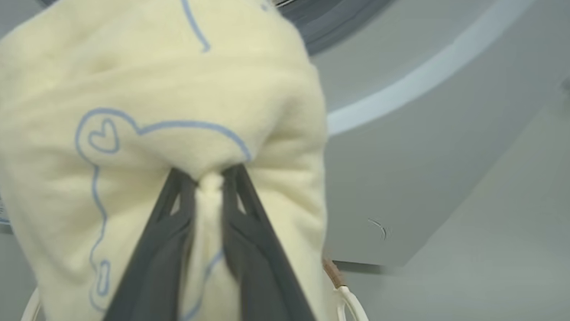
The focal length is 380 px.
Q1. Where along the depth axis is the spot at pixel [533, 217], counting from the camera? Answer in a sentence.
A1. Relative to the camera, the spot at pixel [533, 217] sits at a depth of 69.3 centimeters.

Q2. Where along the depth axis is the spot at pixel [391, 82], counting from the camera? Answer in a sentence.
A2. Relative to the camera, the spot at pixel [391, 82] sits at a depth of 32.9 centimeters.

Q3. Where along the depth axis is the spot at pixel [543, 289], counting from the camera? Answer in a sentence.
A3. Relative to the camera, the spot at pixel [543, 289] sits at a depth of 60.8 centimeters.

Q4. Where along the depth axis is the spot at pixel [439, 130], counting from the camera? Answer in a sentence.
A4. Relative to the camera, the spot at pixel [439, 130] sits at a depth of 35.6 centimeters.

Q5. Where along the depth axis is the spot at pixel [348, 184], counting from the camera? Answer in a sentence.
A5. Relative to the camera, the spot at pixel [348, 184] sits at a depth of 41.1 centimeters.

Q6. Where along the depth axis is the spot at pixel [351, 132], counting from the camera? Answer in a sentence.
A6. Relative to the camera, the spot at pixel [351, 132] sits at a depth of 35.1 centimeters.

